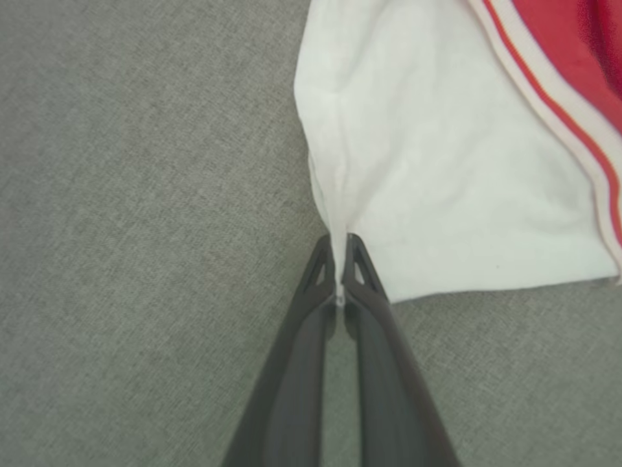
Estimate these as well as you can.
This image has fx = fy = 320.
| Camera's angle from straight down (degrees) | 7 |
